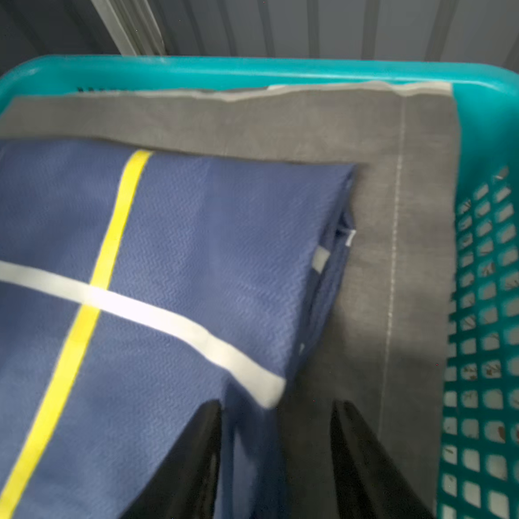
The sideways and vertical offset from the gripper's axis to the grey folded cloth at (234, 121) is 1.0 in to the left and 2.9 in up.
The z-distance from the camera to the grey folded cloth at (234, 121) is 5.7 in.
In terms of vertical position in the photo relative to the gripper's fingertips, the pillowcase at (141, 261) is further up.
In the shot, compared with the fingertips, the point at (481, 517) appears lower.
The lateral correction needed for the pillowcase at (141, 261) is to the left.
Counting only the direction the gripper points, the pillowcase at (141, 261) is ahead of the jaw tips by 1.6 in.
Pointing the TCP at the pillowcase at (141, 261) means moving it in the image up.
